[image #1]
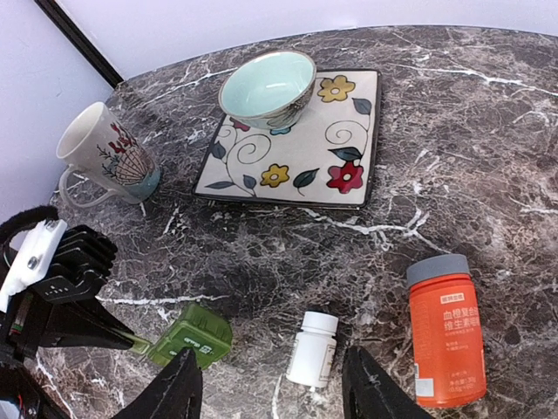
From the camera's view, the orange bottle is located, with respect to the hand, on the right.
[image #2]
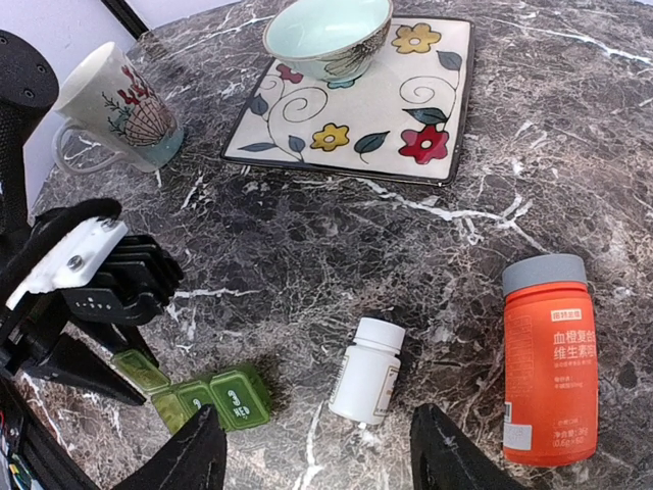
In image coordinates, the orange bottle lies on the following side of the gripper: right.
